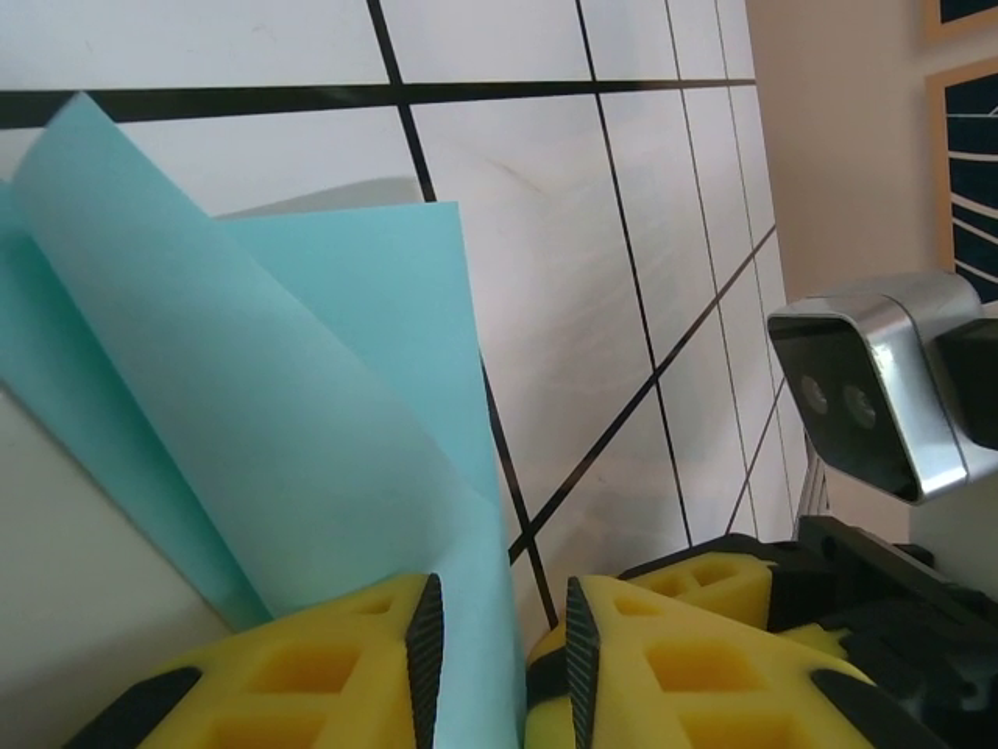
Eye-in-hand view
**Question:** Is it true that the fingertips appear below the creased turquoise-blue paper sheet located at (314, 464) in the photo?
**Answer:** Yes.

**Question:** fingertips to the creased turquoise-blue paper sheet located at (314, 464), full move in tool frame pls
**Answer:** Left: 1.1 in / up: 0.8 in / forward: 0.2 in.

